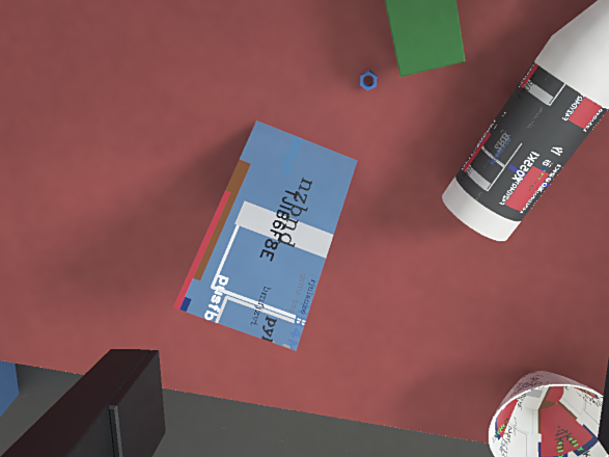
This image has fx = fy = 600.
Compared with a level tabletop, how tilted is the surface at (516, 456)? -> 63°
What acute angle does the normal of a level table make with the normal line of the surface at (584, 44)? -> 42°
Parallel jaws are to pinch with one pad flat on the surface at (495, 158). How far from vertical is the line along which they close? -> 44°
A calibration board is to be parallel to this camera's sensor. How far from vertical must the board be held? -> 63°
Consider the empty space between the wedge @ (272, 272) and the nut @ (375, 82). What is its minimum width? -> 45 millimetres
